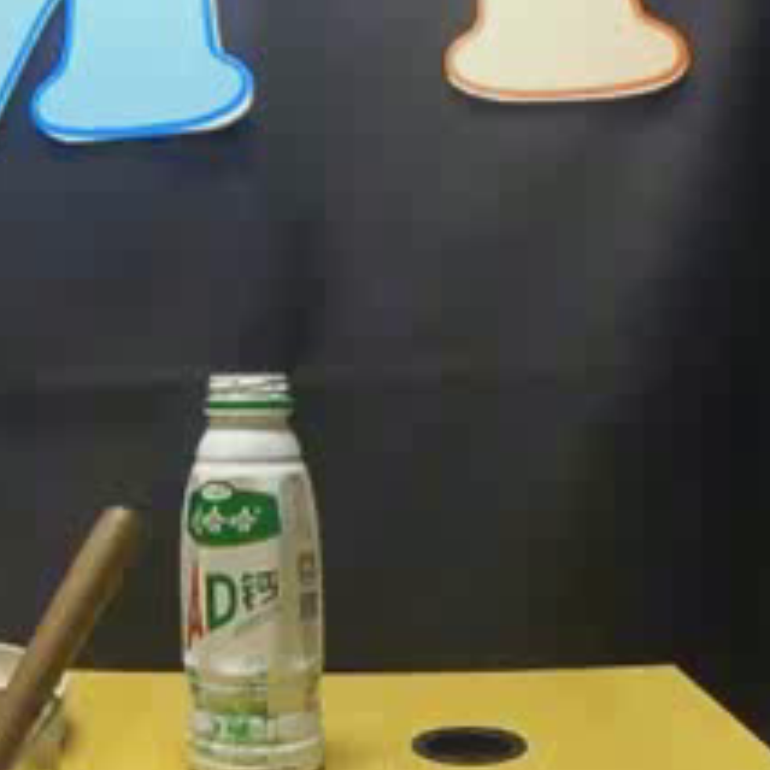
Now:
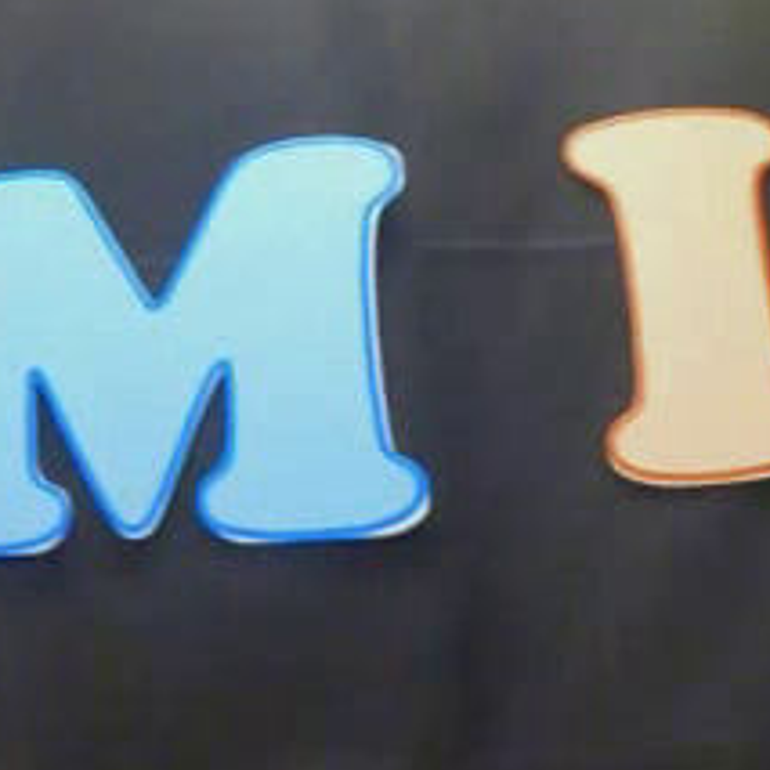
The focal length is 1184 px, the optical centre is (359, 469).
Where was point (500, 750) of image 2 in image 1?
[333, 356]
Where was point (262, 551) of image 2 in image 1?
[91, 151]
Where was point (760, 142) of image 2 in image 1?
out of view
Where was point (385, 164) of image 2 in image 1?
out of view
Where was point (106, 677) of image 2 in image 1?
out of view
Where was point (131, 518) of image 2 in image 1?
out of view
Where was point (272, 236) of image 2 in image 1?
out of view
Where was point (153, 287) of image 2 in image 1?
out of view
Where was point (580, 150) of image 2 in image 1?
out of view
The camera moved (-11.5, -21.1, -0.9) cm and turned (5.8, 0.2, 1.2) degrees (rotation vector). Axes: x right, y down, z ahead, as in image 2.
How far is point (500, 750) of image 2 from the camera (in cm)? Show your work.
Same point in image 1: (333, 356)
Lens distortion: too large to triangulate
Depth ≈ 75.9 cm
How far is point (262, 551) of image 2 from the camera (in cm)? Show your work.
Same point in image 1: (91, 151)
Lens distortion: too large to triangulate
Depth ≈ 76.6 cm
